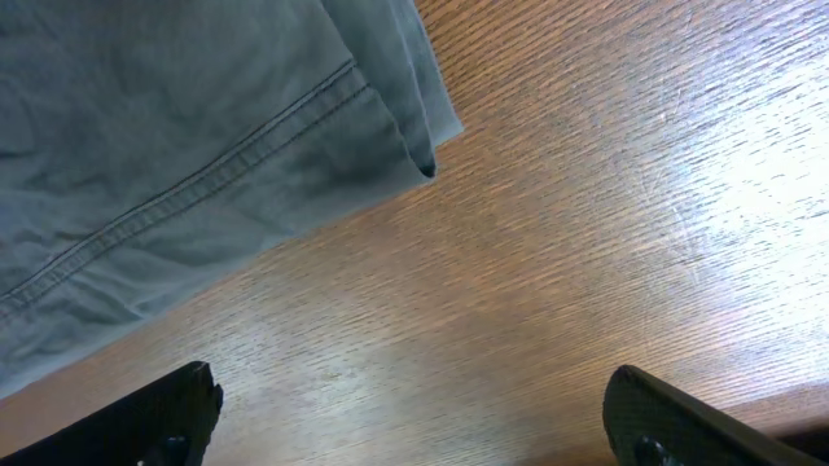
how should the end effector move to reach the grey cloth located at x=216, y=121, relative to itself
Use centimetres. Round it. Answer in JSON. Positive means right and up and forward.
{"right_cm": -7, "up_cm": 4, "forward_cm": 8}
